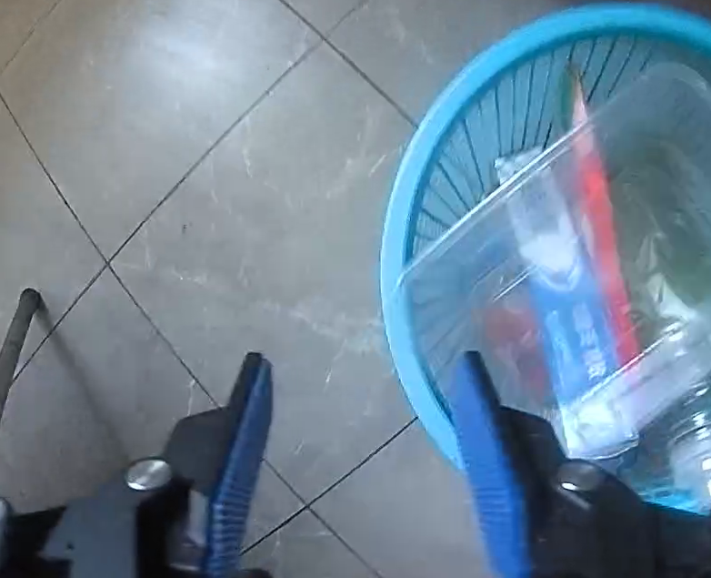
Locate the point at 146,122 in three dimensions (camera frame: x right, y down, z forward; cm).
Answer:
(-20.0, -15.6, 49.1)

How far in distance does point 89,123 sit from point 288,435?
1.186 feet

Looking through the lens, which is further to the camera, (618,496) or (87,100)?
(87,100)

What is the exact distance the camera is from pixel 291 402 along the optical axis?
0.470m

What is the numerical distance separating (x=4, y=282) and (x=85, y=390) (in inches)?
6.20

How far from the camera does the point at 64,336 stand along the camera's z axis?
512mm

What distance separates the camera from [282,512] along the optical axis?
473 mm

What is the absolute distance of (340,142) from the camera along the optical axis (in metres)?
0.459

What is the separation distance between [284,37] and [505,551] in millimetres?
481

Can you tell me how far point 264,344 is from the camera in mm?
473

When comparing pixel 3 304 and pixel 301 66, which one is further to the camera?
pixel 3 304

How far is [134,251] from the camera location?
495 millimetres

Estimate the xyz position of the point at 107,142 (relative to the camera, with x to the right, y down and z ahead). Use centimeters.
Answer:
(-24.5, -14.0, 49.9)

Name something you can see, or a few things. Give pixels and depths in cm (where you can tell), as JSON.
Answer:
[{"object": "clear bottle", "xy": [708, 453]}, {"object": "toothpaste box", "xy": [573, 299]}, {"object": "tiled floor", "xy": [135, 61], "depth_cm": 49.3}]

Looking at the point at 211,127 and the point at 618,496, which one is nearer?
the point at 618,496

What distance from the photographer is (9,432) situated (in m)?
0.531

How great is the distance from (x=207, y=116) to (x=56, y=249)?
21.1cm

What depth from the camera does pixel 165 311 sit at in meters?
0.490
